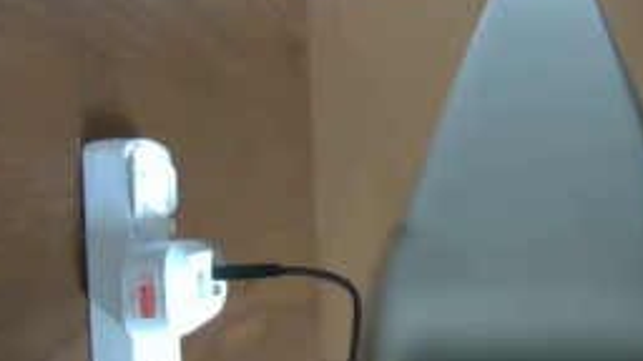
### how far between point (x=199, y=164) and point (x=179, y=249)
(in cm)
about 17.5 centimeters

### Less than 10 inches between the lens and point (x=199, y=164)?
no

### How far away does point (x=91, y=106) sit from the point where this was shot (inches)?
about 19.4 inches

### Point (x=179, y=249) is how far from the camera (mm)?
about 458 millimeters

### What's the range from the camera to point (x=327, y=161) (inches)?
about 35.1 inches

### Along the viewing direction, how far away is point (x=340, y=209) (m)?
about 0.886 meters

